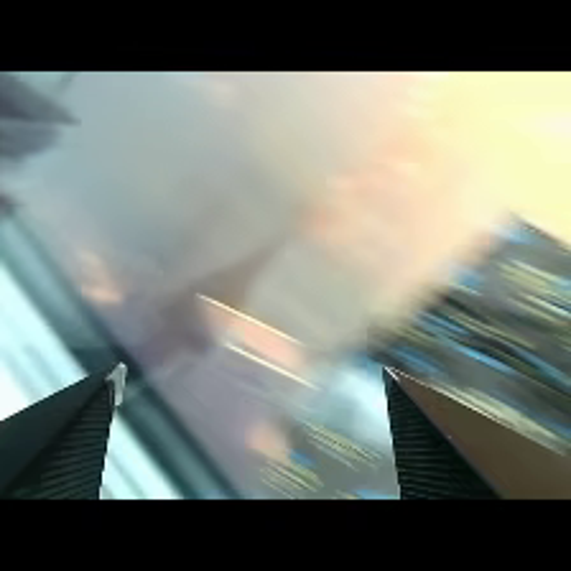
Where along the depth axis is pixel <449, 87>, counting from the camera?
The z-distance from the camera to pixel <449, 87> is 29.0 centimetres.

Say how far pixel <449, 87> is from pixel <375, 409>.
The actual distance between pixel <449, 87> and pixel <375, 409> is close to 16.6 centimetres.

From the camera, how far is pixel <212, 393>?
Along the camera's viewing axis, pixel <212, 393> is 34.9 centimetres out.

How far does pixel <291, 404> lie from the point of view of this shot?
Pixel <291, 404> has a depth from the camera of 32.6 centimetres.

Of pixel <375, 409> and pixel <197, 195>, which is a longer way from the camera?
Seen from the camera, of pixel <375, 409> and pixel <197, 195> the further one is pixel <197, 195>.

